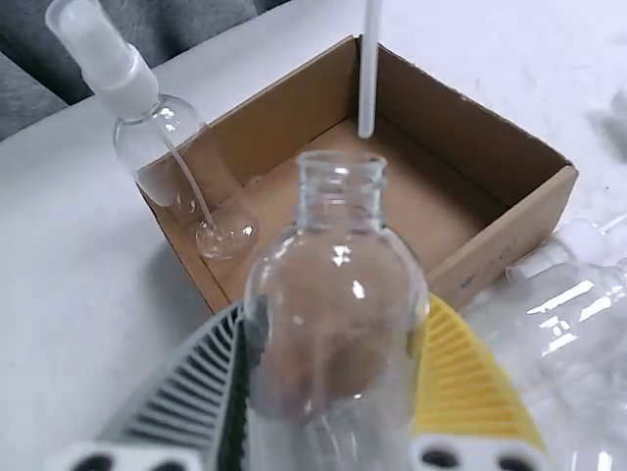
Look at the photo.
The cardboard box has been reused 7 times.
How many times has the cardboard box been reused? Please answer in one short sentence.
The cardboard box has been reused 7 times.

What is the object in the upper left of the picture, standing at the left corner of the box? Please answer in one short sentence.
It is a clear spray bottle with a white top.

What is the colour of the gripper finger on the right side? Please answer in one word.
Yellow

600 mm: is pixel (54, 310) farther than that from the camera? Format: JSON
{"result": false}

Less than 750 mm from the camera: is that where pixel (35, 111) is? Format: JSON
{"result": true}

Report the depth value at the spot @ (335, 293). [millimeters] No need to be exact. Format: JSON
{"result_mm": 93}

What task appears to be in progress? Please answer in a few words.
Assembling a spray bottle.

